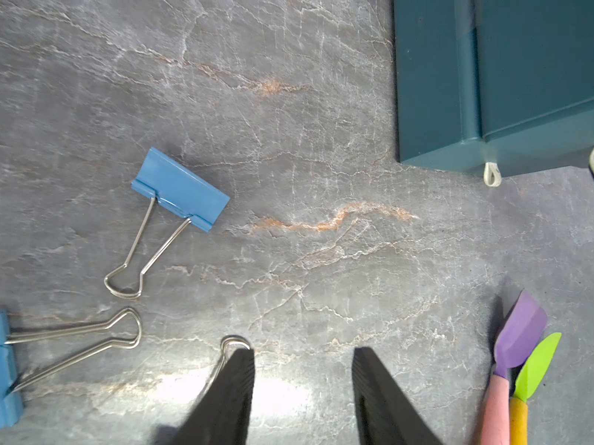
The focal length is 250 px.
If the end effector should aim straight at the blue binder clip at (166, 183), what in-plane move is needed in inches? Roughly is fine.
3 inches left and 2 inches up.
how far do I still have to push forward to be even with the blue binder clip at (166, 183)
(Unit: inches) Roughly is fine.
3 inches or so.
